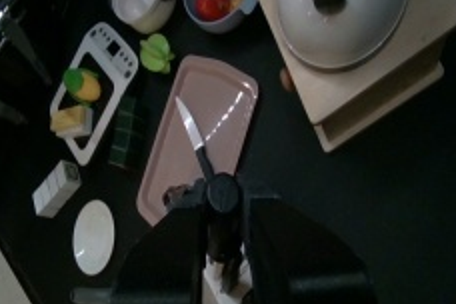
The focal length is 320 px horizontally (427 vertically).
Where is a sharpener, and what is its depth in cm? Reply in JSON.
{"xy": [55, 187], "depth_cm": 59.7}
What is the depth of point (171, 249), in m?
0.088
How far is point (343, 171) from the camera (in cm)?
39.8
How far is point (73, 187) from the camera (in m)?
0.606
